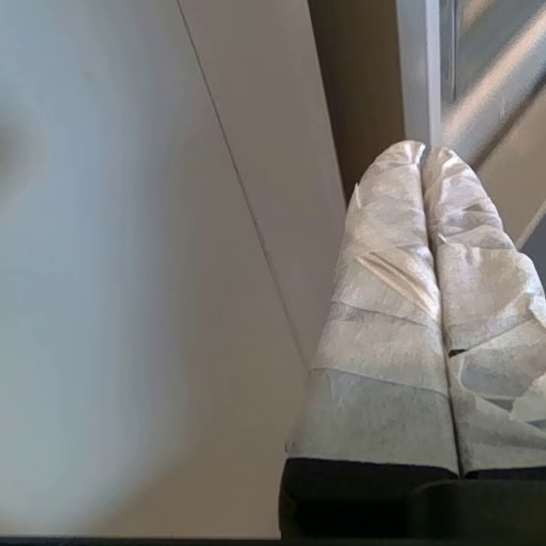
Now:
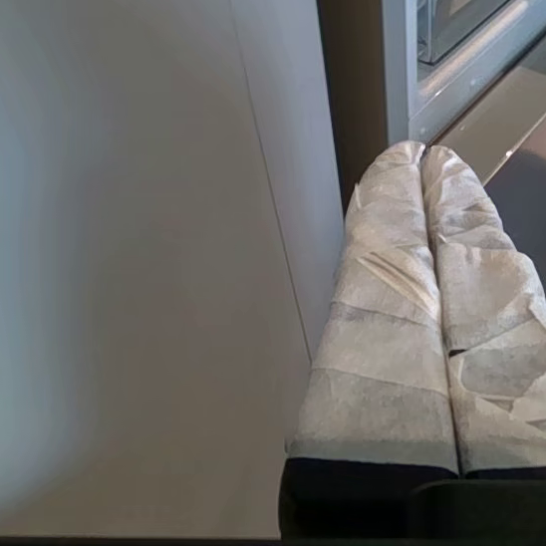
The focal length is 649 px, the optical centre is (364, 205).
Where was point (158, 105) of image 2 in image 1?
[126, 223]
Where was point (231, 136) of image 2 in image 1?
[223, 231]
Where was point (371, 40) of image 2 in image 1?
[387, 79]
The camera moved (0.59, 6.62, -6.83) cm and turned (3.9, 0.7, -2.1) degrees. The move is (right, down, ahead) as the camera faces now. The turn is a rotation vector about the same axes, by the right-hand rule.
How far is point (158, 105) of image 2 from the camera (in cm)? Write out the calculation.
Same point in image 1: (126, 223)
Lens distortion: small
Without the rotation = (126, 223) rotated by (-3.9, -0.7, 2.1) degrees = (115, 259)
Parallax in y = 259 − 105 = 154 px
Pixels from centre = 259 − 205 = 54 px
Depth = (focal length × move down − pixels from centre × move ahead) / parallax = (649 × 6.62 − 54 × (-6.83)) / 154 = (4296.38 − (-368.82)) / 154 = 4665.2 / 154 = 30.3 cm
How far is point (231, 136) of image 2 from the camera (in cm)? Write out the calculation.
Same point in image 1: (223, 231)
Lens distortion: small
Without the rotation = (223, 231) rotated by (-3.9, -0.7, 2.1) degrees = (212, 270)
Parallax in y = 270 − 136 = 134 px
Pixels from centre = 270 − 205 = 65 px
Depth = (focal length × move down − pixels from centre × move ahead) / parallax = (649 × 6.62 − 65 × (-6.83)) / 134 = (4296.38 − (-443.95)) / 134 = 4740.33 / 134 = 35.4 cm
